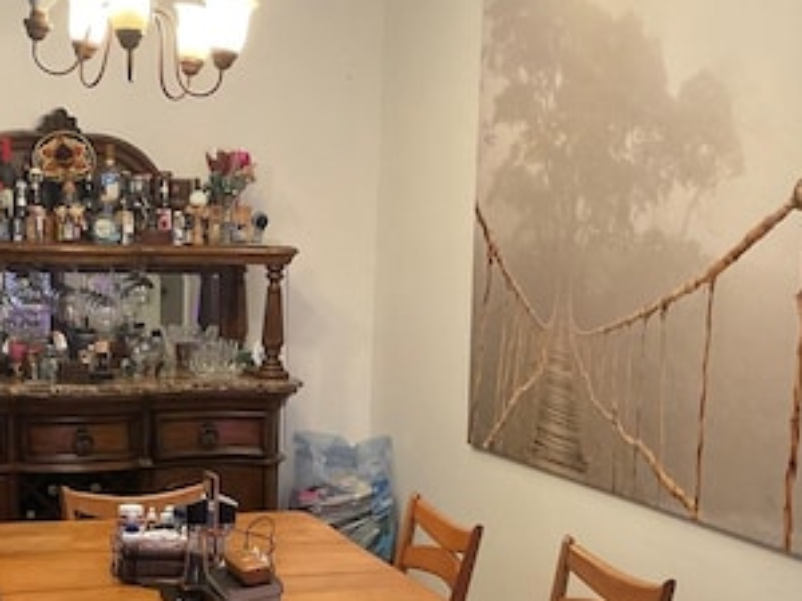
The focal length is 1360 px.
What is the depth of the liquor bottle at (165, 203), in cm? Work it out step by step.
Edges: (162, 172), (165, 242)
Actual span ≈ 23.3 cm
Apparent span = sqrt((165 - 162)^2 + (242 - 172)^2) = 70 px
Distance = focal length * actual span / apparent span = 1360 * 23.3 / 70 = 452.7 cm
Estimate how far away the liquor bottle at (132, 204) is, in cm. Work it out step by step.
Edges: (135, 174), (133, 243)
Actual span ≈ 22.7 cm
Apparent span = sqrt((135 - 133)^2 + (243 - 174)^2) = 69 px
Distance = focal length * actual span / apparent span = 1360 * 22.7 / 69 = 447.4 cm
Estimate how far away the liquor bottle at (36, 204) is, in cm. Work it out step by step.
Edges: (35, 166), (35, 242)
Actual span ≈ 24.1 cm
Apparent span = 242 - 166 = 76 px
Distance = focal length * actual span / apparent span = 1360 * 24.1 / 76 = 431.3 cm
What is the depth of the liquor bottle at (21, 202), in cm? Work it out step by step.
Edges: (22, 172), (21, 241)
Actual span ≈ 21.9 cm
Apparent span = sqrt((22 - 21)^2 + (241 - 172)^2) = 69 px
Distance = focal length * actual span / apparent span = 1360 * 21.9 / 69 = 431.7 cm
